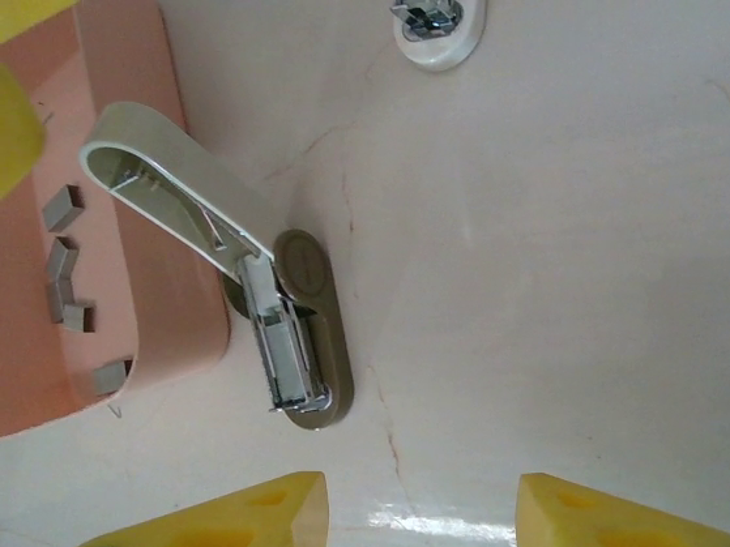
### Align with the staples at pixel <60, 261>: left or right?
That's left.

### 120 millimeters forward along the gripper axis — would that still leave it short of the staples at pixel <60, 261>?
yep

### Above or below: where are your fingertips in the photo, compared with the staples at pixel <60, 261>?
In the photo, the fingertips are below the staples at pixel <60, 261>.

